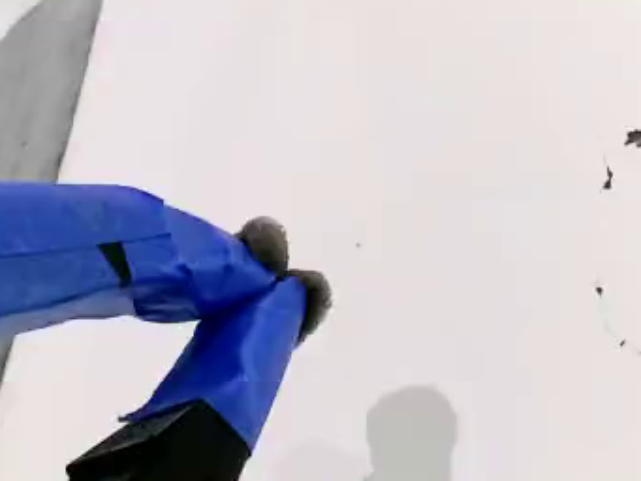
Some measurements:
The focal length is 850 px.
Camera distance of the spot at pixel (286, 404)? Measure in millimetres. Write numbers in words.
one hundred ninety-five millimetres

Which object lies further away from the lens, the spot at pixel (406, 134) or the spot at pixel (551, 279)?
the spot at pixel (406, 134)

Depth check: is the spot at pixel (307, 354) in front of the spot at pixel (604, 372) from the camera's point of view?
no

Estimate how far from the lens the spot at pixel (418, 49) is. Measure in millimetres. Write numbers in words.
two hundred twelve millimetres

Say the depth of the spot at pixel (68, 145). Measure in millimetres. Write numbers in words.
three hundred seventy-two millimetres

